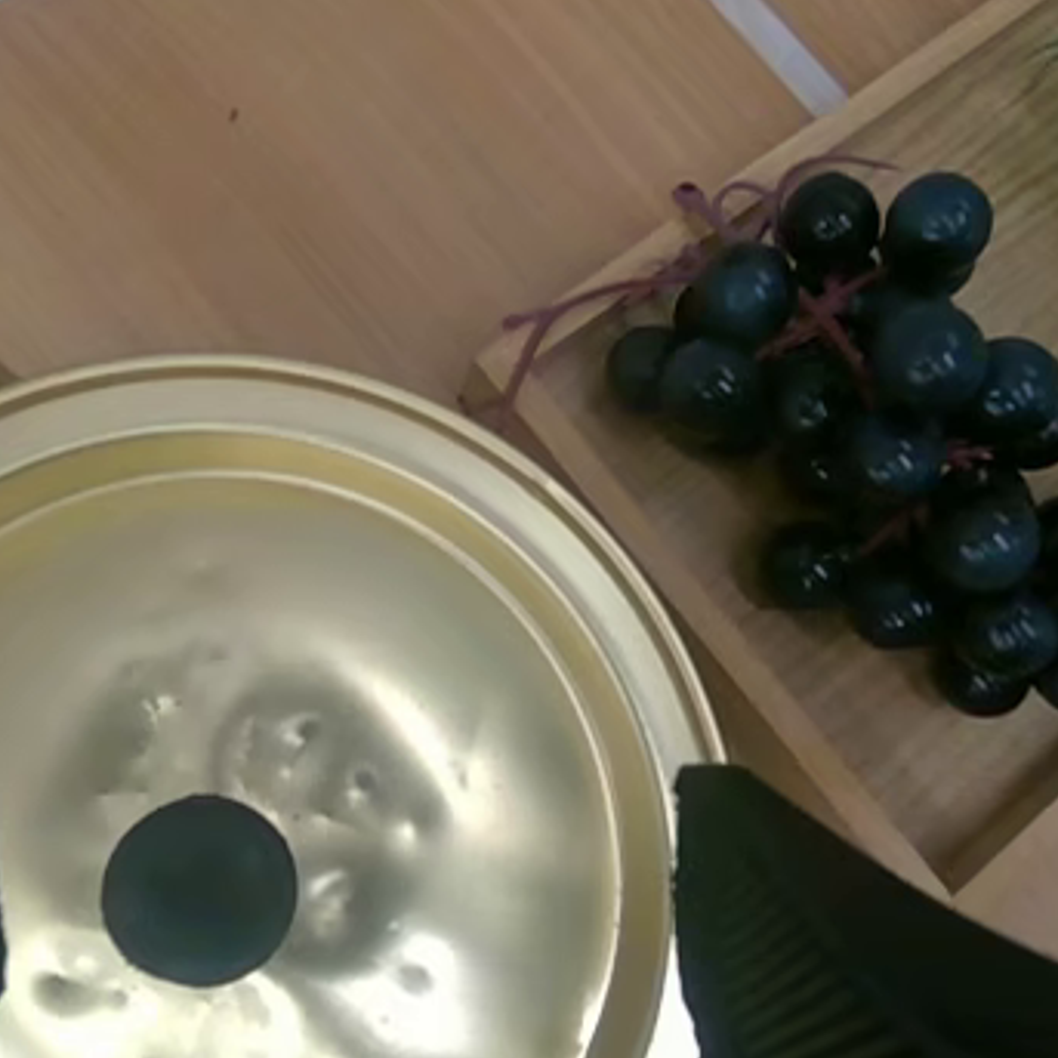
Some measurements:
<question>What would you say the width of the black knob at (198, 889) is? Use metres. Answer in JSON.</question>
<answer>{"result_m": 0.026}</answer>
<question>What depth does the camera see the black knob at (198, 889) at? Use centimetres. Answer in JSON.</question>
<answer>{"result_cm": 15.9}</answer>
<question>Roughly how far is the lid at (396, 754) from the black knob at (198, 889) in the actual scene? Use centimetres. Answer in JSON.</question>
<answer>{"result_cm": 4.3}</answer>
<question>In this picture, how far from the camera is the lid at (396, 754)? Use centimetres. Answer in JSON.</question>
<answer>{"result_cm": 19.2}</answer>
